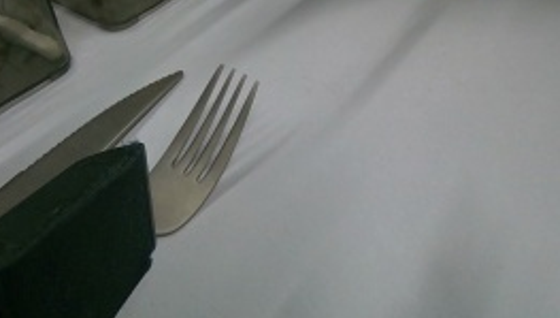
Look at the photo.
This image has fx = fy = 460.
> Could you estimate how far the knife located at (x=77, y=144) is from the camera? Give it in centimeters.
Approximately 18.0 centimetres.
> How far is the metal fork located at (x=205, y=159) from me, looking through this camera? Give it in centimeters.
Approximately 17.8 centimetres.
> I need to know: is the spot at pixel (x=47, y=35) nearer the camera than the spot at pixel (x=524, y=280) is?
No.
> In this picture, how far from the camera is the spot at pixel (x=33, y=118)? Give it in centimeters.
Approximately 19.1 centimetres.
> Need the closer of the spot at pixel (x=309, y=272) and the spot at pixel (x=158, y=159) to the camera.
The spot at pixel (x=309, y=272).
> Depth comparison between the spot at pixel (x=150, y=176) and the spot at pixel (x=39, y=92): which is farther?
The spot at pixel (x=39, y=92).
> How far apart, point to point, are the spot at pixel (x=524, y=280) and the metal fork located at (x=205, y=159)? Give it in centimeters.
Approximately 11.9 centimetres.
